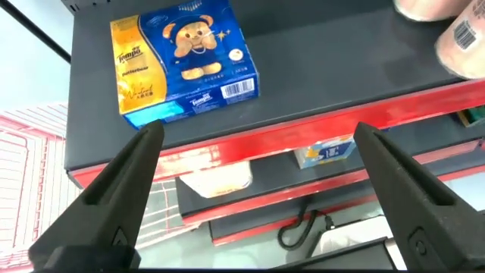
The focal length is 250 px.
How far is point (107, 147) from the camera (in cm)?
31.0
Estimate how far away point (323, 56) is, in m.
0.332
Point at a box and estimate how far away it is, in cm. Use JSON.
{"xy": [182, 61], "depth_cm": 28.5}
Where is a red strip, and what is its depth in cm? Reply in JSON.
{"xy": [317, 129], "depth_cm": 31.2}
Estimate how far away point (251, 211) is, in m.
1.058
